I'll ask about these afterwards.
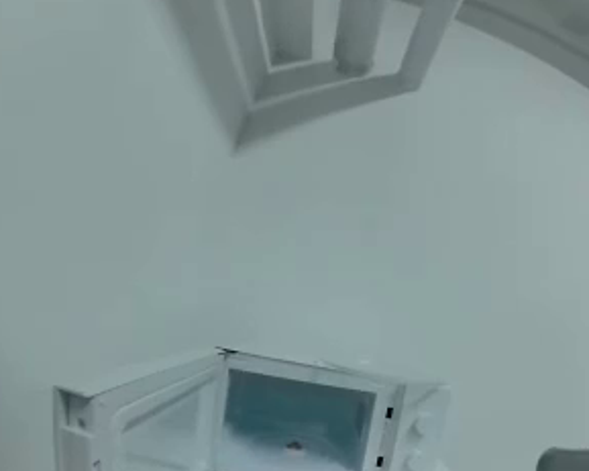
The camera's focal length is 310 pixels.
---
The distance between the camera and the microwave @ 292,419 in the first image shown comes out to 28.4 inches.
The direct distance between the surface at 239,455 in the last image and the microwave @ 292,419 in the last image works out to 8.7 inches.
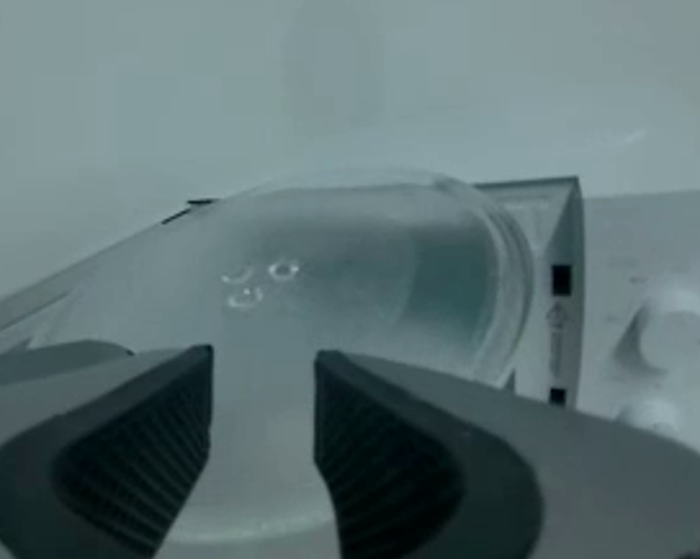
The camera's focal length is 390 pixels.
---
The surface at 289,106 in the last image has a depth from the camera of 27.7 inches.
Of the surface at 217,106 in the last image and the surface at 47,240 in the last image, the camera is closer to the surface at 47,240 in the last image.
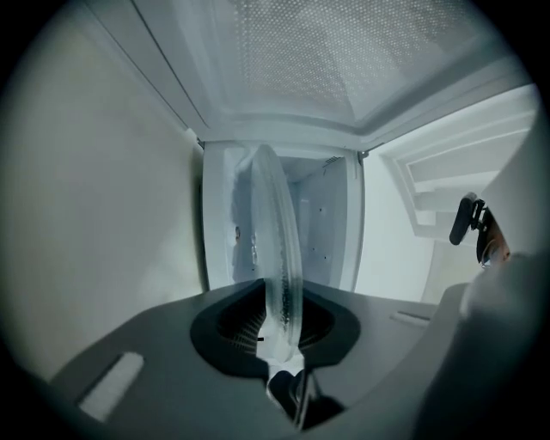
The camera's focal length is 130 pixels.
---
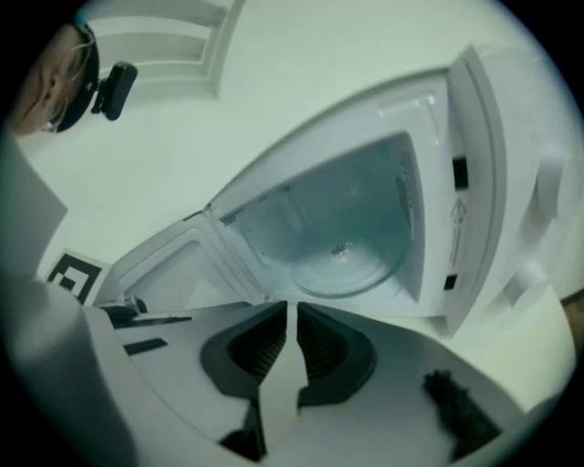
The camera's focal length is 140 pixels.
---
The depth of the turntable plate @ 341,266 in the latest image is 10.6 inches.
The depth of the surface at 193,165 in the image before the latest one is 5.9 inches.
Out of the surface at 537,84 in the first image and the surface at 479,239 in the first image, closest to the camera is the surface at 479,239 in the first image.
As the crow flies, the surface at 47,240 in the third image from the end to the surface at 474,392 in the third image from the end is 23.2 inches.
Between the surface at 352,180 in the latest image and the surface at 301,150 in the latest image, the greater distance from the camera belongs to the surface at 352,180 in the latest image.
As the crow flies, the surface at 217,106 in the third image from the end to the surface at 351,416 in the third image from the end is 28.0 inches.
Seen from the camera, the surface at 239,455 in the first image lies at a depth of 21.0 inches.
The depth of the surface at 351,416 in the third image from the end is 4.0 inches.
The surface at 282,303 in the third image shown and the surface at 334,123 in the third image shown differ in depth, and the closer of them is the surface at 282,303 in the third image shown.
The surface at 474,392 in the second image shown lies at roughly 3.7 inches from the camera.
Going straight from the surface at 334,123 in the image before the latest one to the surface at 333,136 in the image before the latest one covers 0.8 inches.
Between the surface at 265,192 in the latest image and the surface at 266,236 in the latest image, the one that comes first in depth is the surface at 265,192 in the latest image.
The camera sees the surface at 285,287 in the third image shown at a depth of 3.4 inches.
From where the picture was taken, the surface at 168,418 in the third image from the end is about 3.6 inches away.
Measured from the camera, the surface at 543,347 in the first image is 31.0 inches away.
